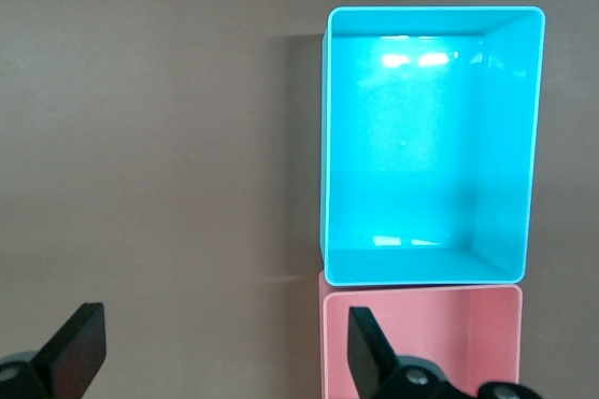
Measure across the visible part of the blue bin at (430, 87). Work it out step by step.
True size ~ 31.7 cm
Edge pixels: (430, 283), (433, 8)
Size in the image = sqrt((433 - 430)**2 + (283 - 8)**2) = 275 px
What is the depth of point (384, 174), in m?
0.577
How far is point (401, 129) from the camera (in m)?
0.569
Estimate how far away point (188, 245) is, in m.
0.589
